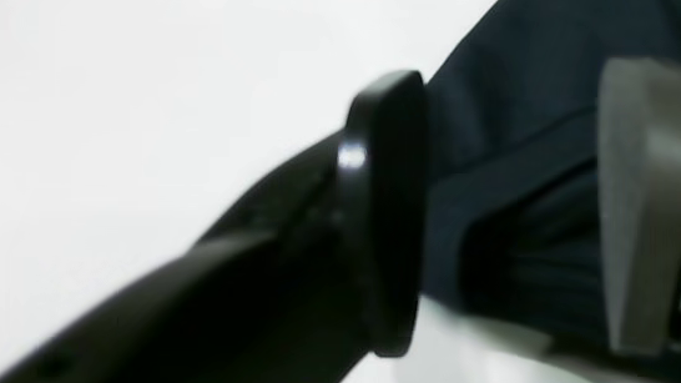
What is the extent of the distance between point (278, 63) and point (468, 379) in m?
0.116

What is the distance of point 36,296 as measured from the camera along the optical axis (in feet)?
0.687

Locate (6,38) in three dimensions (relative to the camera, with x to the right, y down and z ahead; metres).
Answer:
(-0.094, -0.046, 0.230)

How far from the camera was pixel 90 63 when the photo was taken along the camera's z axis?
0.750 ft

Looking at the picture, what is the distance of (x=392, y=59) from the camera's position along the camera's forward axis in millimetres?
229

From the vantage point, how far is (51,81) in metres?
0.227

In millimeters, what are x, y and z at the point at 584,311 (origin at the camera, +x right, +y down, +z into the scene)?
(73, 37, 198)

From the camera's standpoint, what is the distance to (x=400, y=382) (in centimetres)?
20.2

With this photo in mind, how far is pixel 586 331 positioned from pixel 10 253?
162mm

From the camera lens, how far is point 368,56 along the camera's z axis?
0.754 feet

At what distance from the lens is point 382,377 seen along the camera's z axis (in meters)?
0.203

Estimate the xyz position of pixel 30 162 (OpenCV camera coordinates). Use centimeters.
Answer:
(-8.3, -0.9, 22.1)

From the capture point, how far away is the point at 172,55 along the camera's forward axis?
23.0 cm

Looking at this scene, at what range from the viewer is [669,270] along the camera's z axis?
8.1 cm

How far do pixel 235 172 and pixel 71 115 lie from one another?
0.048 meters
